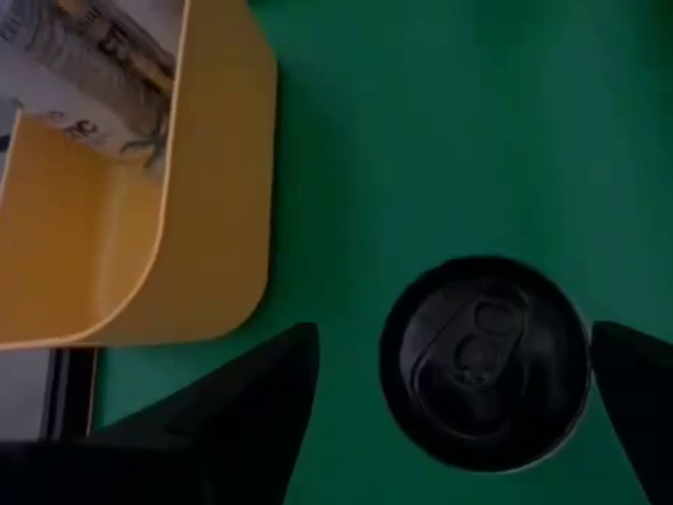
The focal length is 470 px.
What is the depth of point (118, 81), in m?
0.286
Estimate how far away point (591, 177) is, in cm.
26.7
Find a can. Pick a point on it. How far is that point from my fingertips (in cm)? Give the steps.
Where the fingertips would meet: pixel (450, 345), depth ≈ 11.0 cm
Can: pixel (19, 51), depth ≈ 23.7 cm
Ahead = object depth - fingertip depth = 23.7 - 11.0 = 12.7 cm
Right of the fingertips ≈ -21.0 cm
Down from the fingertips ≈ -12.8 cm
Distance = √(ahead² + right² + down²) = √(12.7² + (-21.0)² + (-12.8)²) = 27.7 cm
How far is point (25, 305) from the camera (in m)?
0.295
